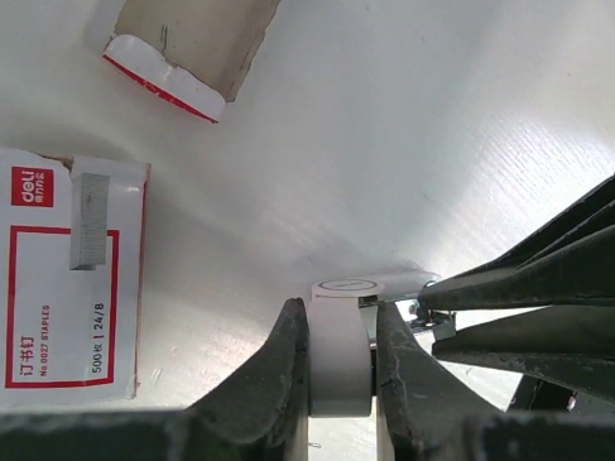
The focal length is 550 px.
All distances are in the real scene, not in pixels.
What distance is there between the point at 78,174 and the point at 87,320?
39 mm

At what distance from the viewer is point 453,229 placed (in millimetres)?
230

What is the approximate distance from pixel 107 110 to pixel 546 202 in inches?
7.75

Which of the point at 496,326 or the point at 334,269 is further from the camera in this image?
the point at 334,269

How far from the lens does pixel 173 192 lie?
0.176m

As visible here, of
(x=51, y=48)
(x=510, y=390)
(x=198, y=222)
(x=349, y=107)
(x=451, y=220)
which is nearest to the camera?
(x=51, y=48)

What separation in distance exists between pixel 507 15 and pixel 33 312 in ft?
0.709

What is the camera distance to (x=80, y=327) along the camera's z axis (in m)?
0.150

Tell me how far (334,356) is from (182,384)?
79 millimetres

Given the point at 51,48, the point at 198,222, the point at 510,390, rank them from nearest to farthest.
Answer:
the point at 51,48 → the point at 198,222 → the point at 510,390

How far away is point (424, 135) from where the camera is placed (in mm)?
220

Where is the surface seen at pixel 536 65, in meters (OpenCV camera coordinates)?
(0.106, -0.077, 0.246)

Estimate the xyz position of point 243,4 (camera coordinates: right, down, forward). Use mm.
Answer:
(-20, -73, 181)

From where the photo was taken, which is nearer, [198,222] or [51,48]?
[51,48]

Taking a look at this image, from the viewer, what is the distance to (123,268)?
155mm

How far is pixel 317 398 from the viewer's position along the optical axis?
12.0cm

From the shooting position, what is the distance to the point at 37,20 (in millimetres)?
158

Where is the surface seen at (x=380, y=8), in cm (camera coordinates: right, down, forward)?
(2.8, -8.4, 20.7)

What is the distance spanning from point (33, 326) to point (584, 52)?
0.863ft

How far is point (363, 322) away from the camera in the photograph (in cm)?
13.4

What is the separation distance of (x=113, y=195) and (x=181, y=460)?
127mm

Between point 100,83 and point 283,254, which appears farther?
point 283,254

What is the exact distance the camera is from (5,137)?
15.6 centimetres
